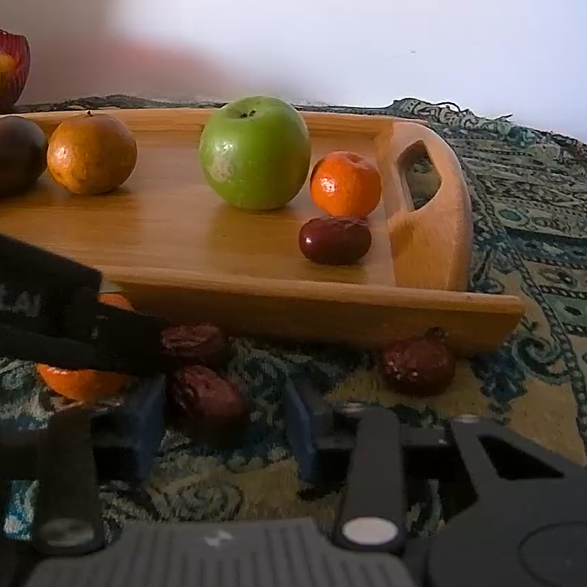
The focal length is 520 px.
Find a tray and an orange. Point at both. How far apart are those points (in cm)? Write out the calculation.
Tray: pixel (310, 300), depth ≈ 17.5 cm
Orange: pixel (345, 184), depth ≈ 24.8 cm
Gap across the image ≈ 5.9 cm
Depth gap = 24.8 - 17.5 = 7.3 cm
Straight-line distance = √(gap across the image² + depth gap²) = √(5.9² + 7.3²) = 9.4 cm
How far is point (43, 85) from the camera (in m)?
0.742
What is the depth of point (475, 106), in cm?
60.5
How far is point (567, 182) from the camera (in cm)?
35.5
